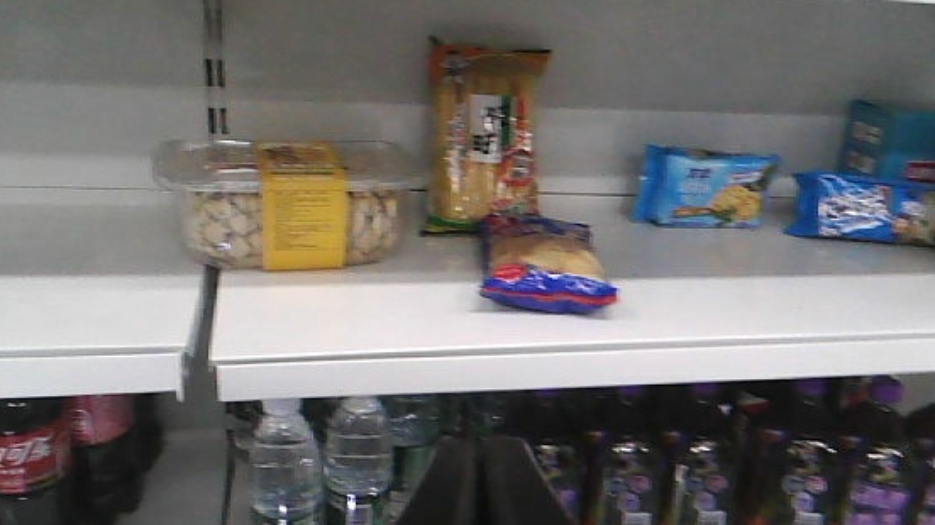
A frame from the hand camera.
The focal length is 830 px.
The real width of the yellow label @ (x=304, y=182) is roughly 7.0 cm.
